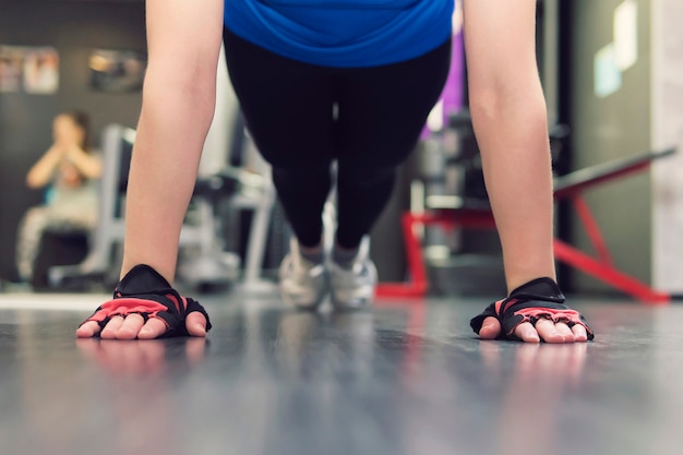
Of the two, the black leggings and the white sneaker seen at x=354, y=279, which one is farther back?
the white sneaker
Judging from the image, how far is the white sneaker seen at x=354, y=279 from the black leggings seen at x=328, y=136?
0.37 m
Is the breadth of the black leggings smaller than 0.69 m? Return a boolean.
true
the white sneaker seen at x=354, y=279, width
0.09 m
